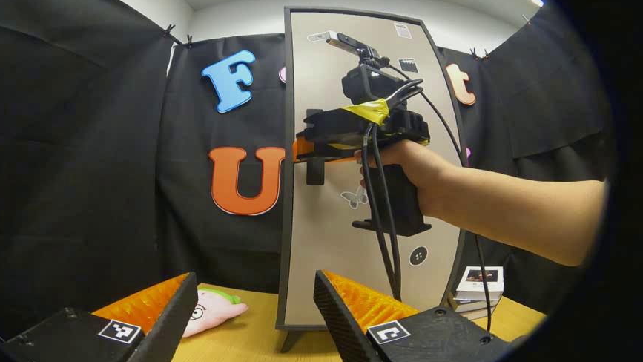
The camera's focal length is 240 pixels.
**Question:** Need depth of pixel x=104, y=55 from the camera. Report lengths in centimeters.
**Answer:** 49.2 cm from the camera.

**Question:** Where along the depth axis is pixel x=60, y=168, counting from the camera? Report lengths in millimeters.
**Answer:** Maybe 408 mm.

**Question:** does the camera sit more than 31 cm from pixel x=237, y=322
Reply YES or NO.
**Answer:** YES.

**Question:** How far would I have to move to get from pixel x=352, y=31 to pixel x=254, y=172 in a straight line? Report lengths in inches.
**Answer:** Just about 26.3 in.

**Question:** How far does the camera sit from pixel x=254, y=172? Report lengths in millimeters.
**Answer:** Pixel x=254, y=172 sits about 897 mm away.

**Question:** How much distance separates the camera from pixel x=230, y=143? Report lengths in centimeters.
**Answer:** Its depth is about 90.6 cm.

